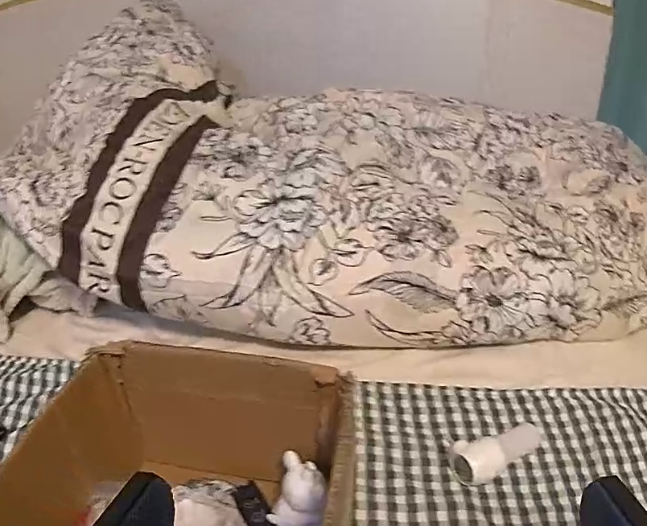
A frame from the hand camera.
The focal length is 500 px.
[request] Out of pixel x=371, y=447 and pixel x=245, y=60, which one is the farther away?
[reply] Pixel x=245, y=60
[request] how far away is pixel x=291, y=115 from the camera in this shot
No need to be exact.
[reply] Around 0.85 m
[request] I'd like the distance from the camera to pixel x=18, y=215. No need to be exact.
[reply] Around 0.61 m
[request] How far from the camera would you say pixel x=337, y=219 is? No need to be exact.
[reply] Around 0.63 m
[request] Going by depth from the camera, is pixel x=237, y=318 the nearer one relative to pixel x=504, y=162? Reply YES or NO.
[reply] YES
[request] Report the point-to-point distance between pixel x=245, y=60 and pixel x=237, y=318. No need to be exact.
[reply] Around 0.89 m
[request] What is the distance between pixel x=504, y=162 and pixel x=337, y=219, measured point to point? No need to be exact.
[reply] Around 0.37 m
